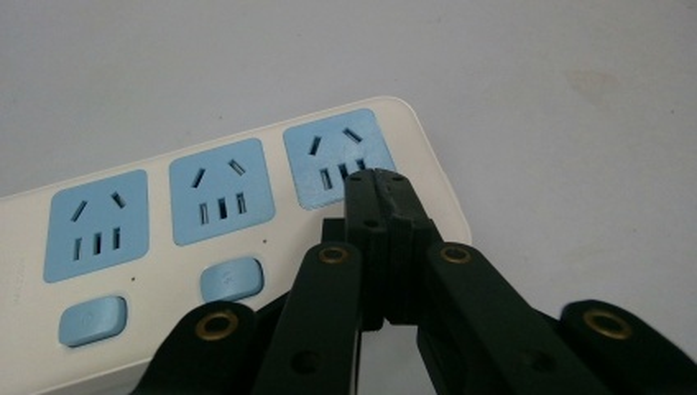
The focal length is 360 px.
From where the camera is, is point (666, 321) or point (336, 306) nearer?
point (336, 306)

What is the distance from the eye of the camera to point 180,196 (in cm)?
12.1

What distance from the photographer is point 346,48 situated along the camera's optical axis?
0.188 m

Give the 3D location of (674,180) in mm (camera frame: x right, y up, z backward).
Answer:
(132, 7, -143)

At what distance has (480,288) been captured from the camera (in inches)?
2.53

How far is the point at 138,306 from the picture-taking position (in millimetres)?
106

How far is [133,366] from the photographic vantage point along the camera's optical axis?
0.327 ft

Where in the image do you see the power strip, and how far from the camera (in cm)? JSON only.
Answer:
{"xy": [165, 247], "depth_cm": 11.4}

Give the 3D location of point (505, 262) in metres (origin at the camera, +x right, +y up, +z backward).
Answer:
(0.059, -0.024, -0.134)

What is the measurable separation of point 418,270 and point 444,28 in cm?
15.8

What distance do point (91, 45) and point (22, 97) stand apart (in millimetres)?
46

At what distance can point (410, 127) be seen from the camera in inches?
5.08

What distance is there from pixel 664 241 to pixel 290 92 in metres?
0.169

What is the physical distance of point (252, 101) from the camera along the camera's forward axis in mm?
177

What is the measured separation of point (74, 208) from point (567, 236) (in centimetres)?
18.0

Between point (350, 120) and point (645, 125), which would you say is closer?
point (350, 120)

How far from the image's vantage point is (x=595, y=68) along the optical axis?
0.562 feet

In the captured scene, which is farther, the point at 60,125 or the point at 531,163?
the point at 60,125
